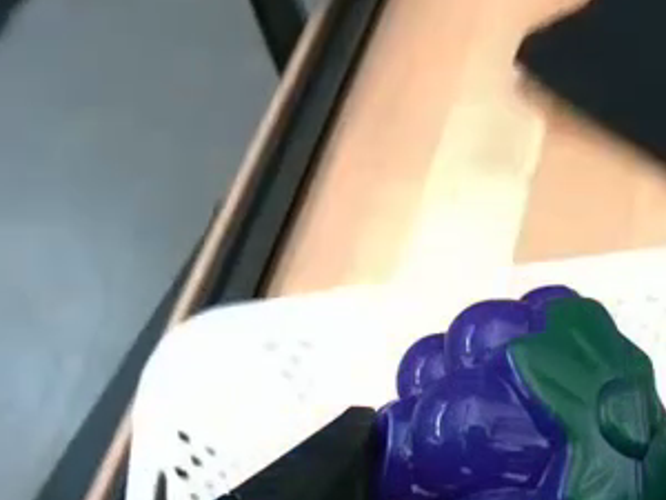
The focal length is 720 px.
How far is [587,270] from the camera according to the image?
0.200 metres

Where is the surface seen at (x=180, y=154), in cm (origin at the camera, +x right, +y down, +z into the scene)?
(-29.4, -18.7, 154.2)

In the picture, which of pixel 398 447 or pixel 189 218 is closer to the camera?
pixel 398 447

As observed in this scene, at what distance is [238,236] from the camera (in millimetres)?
316

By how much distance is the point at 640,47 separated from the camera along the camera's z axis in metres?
0.327

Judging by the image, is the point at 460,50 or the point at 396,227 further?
the point at 460,50

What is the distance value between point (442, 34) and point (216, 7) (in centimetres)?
147.5

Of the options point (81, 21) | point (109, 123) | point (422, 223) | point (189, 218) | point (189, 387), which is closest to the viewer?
point (189, 387)

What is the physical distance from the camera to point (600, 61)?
1.071 feet

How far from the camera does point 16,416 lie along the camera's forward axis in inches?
51.66

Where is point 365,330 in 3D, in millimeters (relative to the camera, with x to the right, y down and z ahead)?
(11, 25, 224)

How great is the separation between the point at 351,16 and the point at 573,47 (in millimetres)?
112

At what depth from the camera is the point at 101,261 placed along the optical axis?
1.445 m

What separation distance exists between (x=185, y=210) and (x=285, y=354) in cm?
126.8

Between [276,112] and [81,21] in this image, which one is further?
[81,21]

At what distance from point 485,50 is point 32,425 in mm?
1169

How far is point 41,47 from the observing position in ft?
5.855

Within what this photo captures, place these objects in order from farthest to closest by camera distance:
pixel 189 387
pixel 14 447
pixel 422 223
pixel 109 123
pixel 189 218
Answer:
pixel 109 123, pixel 189 218, pixel 14 447, pixel 422 223, pixel 189 387

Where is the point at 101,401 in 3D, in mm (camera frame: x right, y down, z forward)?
(-388, 261, 1297)

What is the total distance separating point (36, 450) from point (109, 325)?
239 millimetres

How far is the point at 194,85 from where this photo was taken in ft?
5.361

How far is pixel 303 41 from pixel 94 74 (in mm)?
1450

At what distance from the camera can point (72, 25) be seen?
180.1 centimetres
